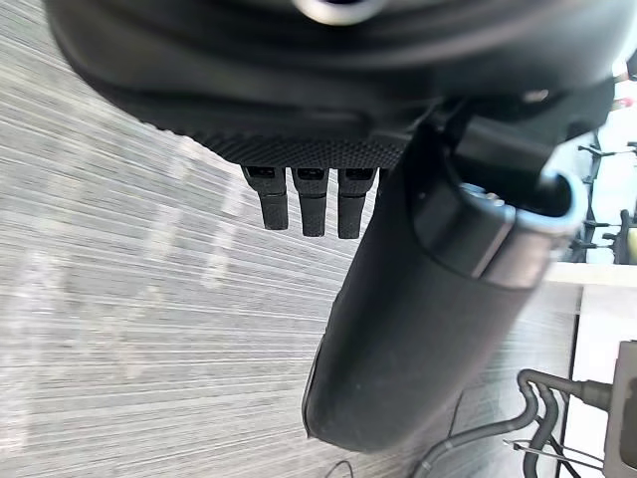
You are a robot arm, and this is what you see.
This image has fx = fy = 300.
### Estimate the camera's range to pixel (x=28, y=103). Measure in cm.
Roughly 42.3 cm.

### Is pixel (x=375, y=154) nearer to the point the photo was taken from than pixel (x=352, y=222)?
Yes.

### How far is it from pixel (x=473, y=225) over to pixel (x=53, y=378) in cm?
Roughly 66.5 cm.

### Find the distance between pixel (x=53, y=378) and the camera. Measure in cm.
Roughly 46.7 cm.

